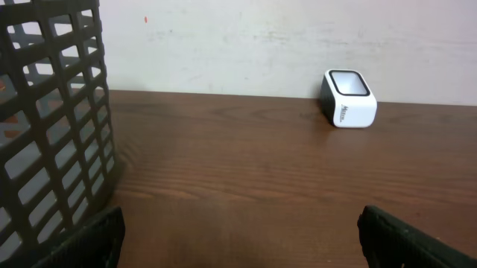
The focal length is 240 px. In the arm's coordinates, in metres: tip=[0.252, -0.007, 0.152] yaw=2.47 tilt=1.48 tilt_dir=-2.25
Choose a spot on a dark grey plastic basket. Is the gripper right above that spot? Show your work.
Dark grey plastic basket: at (58, 168)
Spot straight below the gripper: below the image
Error right in the image ≈ -0.144 m
Error up in the image ≈ 0.088 m
Image right, in the arm's axes = (cos(yaw), sin(yaw)) = (cos(2.47), sin(2.47)) = (-0.783, 0.622)
Image up, in the arm's axes = (-sin(yaw), cos(yaw)) = (-0.622, -0.783)
Move = error right × image right + error up × image up = -0.144 × (-0.783, 0.622) + 0.088 × (-0.622, -0.783) = (0.058, -0.158) m
New position = tip + move = (0.252, -0.007) + (0.058, -0.158) = (0.310, -0.165) m
Distance to move = √(0.058² + (-0.158)²) = 0.168 m
Lined up (within 0.02 m)? 0.168 ≥ 0.02, so no
